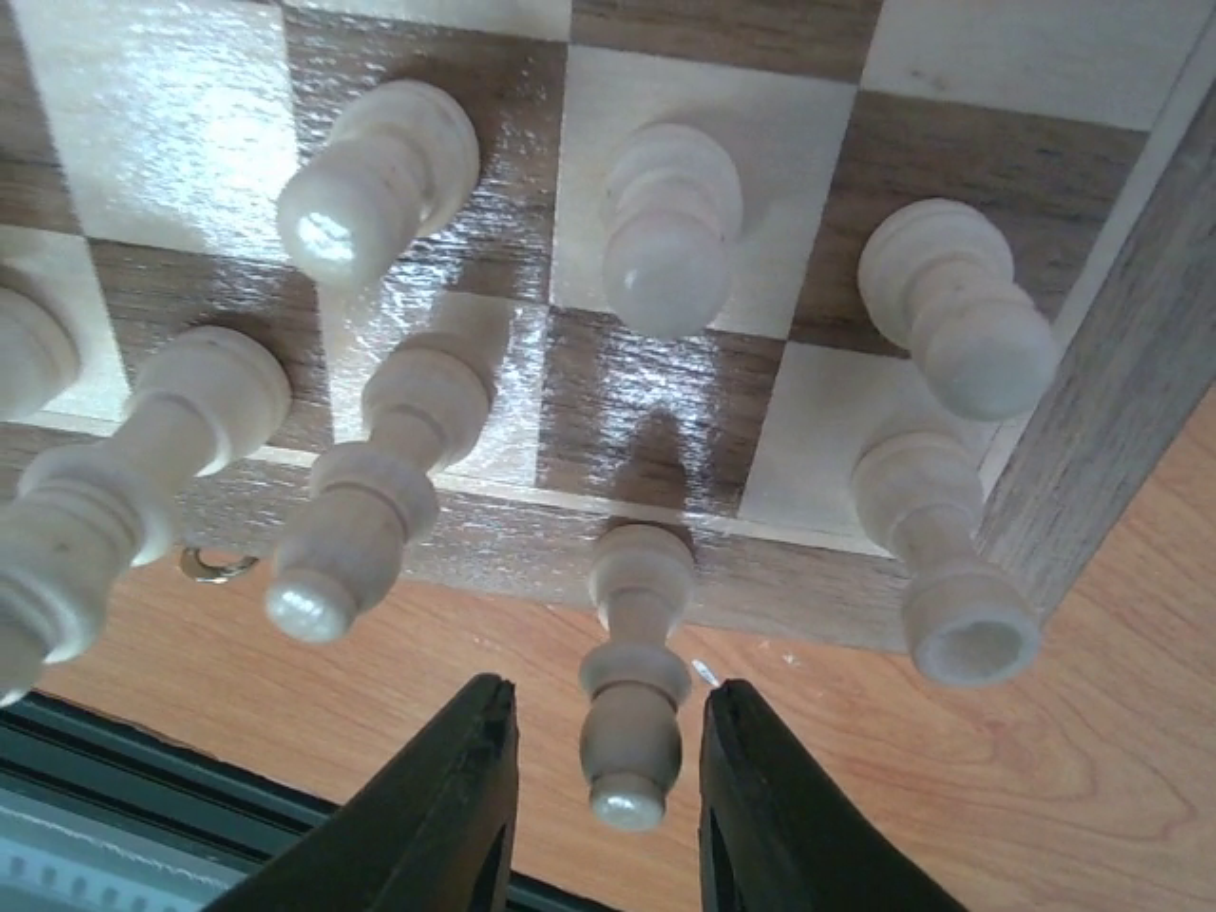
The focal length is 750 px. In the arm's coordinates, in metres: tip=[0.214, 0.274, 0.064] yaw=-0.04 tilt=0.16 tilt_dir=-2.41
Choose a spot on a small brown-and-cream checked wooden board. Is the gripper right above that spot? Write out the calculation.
Small brown-and-cream checked wooden board: at (158, 124)
Spot straight below the gripper: (618, 705)
Offset right in the image ≈ -0.057 m
Offset up in the image ≈ 0.065 m
Image right, in the arm's axes = (cos(yaw), sin(yaw)) = (cos(-0.04), sin(-0.04)) = (0.999, -0.040)
Image up, in the arm's axes = (-sin(yaw), cos(yaw)) = (0.040, 0.999)
Move = offset right * image right + offset up * image up = -0.057 * (0.999, -0.040) + 0.065 * (0.040, 0.999) = (-0.054, 0.067) m
New position = tip + move = (0.214, 0.274) + (-0.054, 0.067) = (0.160, 0.341) m
Length of the move = sqrt((-0.054)^2 + 0.067^2) = 0.086 m
Lined up (within 0.02 m)? 0.086 >= 0.02, so no
